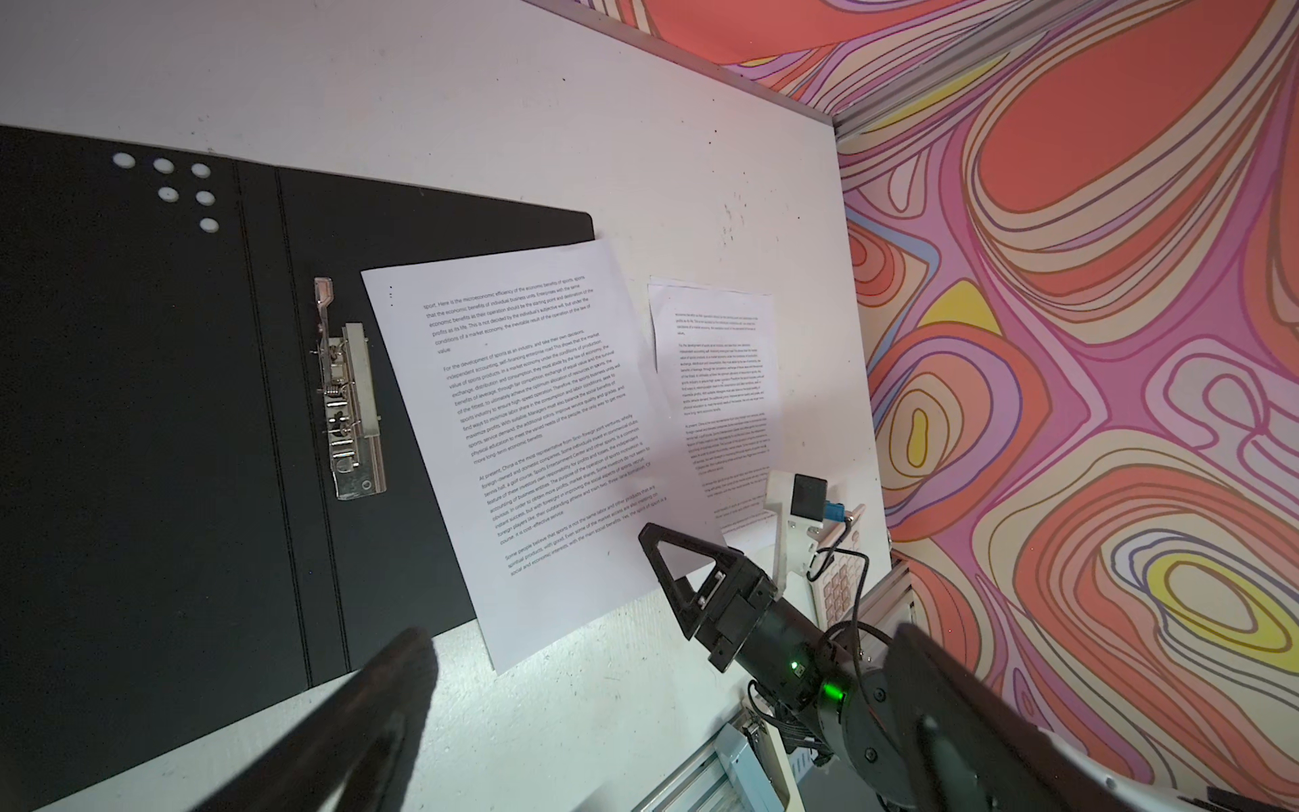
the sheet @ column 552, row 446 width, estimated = 23 cm
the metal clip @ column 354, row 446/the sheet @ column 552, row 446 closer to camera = the metal clip
